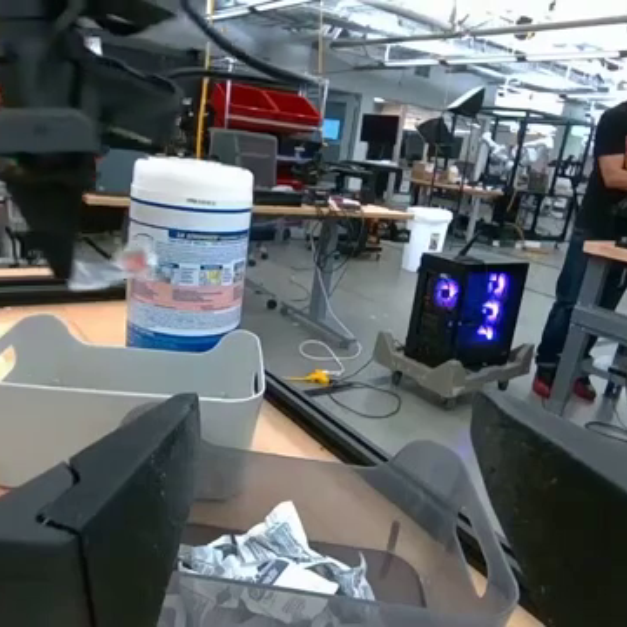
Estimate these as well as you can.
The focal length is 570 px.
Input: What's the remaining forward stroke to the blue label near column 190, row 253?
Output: The blue label near column 190, row 253 is 15.1 in ahead.
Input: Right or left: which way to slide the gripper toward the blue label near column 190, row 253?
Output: From what I can see, left.
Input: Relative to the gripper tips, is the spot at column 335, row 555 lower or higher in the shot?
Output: The spot at column 335, row 555 is lower in the shot.
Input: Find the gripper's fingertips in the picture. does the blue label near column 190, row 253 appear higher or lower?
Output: The blue label near column 190, row 253 is higher in the picture.
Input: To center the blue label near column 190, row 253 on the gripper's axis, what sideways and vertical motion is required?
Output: The gripper should go 3.5 in left and 2.6 in down.
